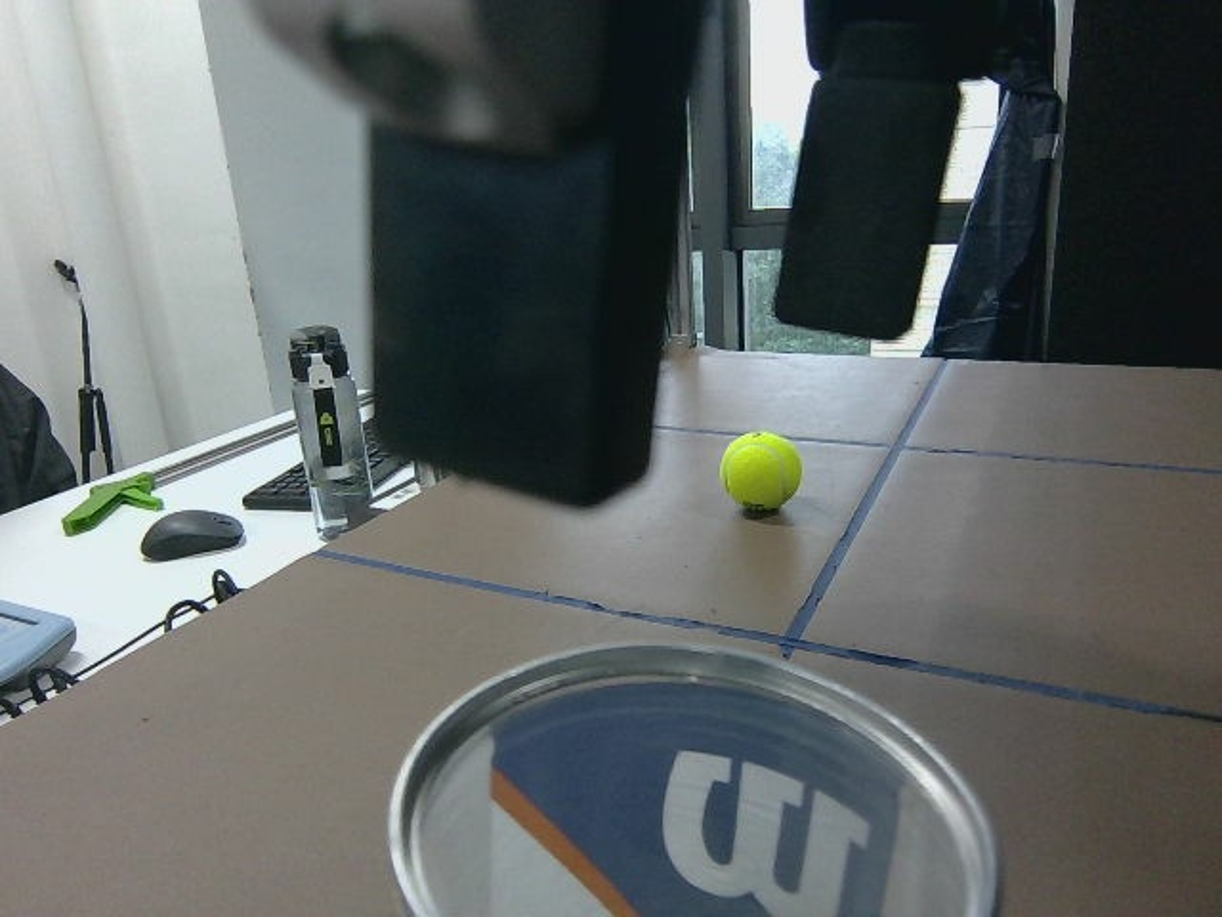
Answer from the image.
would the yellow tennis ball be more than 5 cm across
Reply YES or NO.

YES

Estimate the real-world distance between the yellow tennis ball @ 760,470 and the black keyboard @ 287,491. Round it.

Around 69 cm

